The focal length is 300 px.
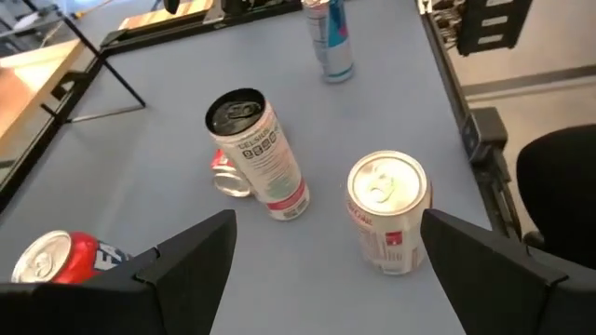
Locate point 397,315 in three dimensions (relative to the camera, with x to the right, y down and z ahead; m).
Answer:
(0.085, 0.129, 0.266)

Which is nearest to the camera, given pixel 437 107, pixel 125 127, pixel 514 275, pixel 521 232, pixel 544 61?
pixel 514 275

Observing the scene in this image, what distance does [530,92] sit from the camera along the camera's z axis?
146.2 cm

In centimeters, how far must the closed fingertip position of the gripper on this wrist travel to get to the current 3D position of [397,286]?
20.9

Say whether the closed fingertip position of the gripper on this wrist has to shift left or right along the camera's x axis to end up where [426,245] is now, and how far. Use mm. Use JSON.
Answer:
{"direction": "right", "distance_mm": 33}

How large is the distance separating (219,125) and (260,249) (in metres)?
0.161

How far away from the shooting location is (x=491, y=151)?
313 millimetres

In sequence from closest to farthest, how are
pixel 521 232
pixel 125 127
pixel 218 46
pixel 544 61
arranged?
1. pixel 521 232
2. pixel 125 127
3. pixel 218 46
4. pixel 544 61

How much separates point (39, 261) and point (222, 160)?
7.16 inches

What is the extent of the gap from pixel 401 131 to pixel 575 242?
7.95 inches

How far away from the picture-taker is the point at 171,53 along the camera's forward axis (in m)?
0.690

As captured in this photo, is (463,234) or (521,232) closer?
(463,234)

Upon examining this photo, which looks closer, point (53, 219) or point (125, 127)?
point (53, 219)

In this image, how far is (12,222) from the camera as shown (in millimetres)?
485

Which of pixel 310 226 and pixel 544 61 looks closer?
pixel 310 226

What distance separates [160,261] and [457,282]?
79 millimetres

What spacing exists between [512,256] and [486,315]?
0.018 m

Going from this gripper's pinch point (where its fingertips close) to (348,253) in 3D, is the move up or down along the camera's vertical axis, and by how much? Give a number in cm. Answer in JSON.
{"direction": "down", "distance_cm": 6.7}

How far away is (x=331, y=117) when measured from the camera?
0.436 metres

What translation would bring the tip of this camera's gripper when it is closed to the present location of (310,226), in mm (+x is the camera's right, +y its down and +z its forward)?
(1, 45, 233)

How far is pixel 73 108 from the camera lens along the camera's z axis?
667mm

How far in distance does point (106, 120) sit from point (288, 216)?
1.564 feet

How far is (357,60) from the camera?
0.498m

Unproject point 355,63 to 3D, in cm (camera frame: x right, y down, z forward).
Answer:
(8.9, -17.5, 49.4)

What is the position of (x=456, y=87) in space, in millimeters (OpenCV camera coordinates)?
(207, -111, 398)

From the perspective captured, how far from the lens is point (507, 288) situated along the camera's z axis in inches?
2.67

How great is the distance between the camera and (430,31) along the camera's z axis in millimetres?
490
